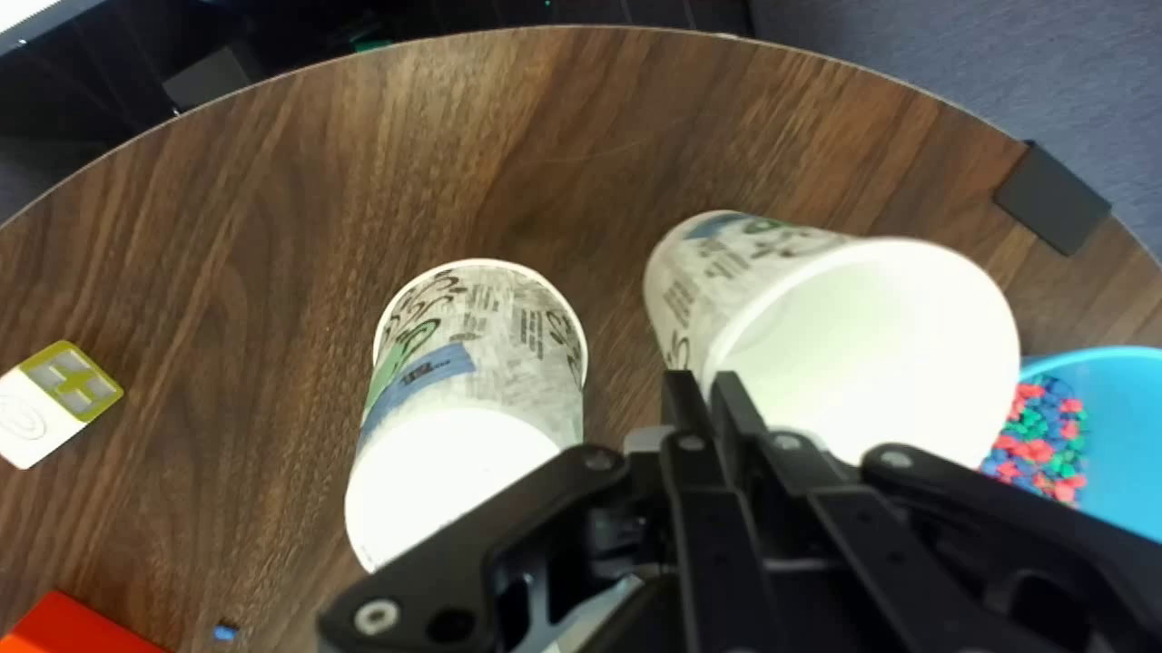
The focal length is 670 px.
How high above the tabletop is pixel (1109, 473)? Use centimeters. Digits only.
1.6
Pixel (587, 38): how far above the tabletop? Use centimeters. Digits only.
0.0
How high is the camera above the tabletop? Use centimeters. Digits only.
26.7
